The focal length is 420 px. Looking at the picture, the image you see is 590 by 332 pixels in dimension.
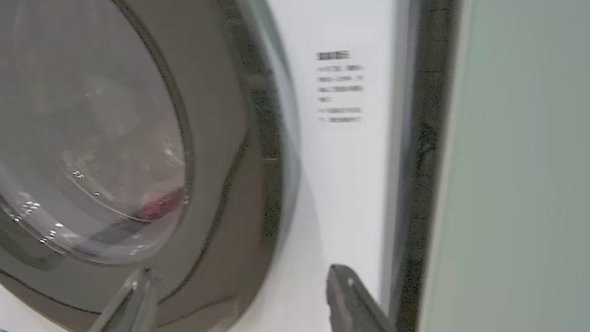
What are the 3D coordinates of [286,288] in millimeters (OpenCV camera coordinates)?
(-8, 114, 380)

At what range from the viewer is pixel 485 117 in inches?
11.24

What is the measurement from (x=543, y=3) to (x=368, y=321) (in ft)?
0.796

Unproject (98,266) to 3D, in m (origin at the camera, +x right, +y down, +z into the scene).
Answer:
(-0.223, 0.115, 0.442)

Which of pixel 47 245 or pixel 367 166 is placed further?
pixel 47 245

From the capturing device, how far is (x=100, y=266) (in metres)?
0.442

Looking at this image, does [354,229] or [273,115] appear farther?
[354,229]

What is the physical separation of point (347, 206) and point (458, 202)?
7.7cm

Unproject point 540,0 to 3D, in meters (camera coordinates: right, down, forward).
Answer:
(0.134, -0.090, 0.255)

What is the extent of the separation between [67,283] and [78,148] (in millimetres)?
163

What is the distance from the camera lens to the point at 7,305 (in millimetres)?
551

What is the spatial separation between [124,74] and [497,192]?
1.019ft

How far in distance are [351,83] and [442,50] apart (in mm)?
59

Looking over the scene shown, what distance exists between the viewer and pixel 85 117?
407 millimetres

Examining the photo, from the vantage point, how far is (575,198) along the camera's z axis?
29.2 centimetres

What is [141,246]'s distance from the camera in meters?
0.434

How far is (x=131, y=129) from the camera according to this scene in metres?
0.391

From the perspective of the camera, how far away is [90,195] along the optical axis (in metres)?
0.456

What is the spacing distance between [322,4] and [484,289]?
0.796ft

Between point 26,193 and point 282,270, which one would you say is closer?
point 282,270

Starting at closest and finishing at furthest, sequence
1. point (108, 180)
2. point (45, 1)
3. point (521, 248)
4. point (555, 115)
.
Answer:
1. point (555, 115)
2. point (521, 248)
3. point (45, 1)
4. point (108, 180)

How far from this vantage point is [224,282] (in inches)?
13.84

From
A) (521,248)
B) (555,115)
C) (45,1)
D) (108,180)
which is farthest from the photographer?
(108,180)
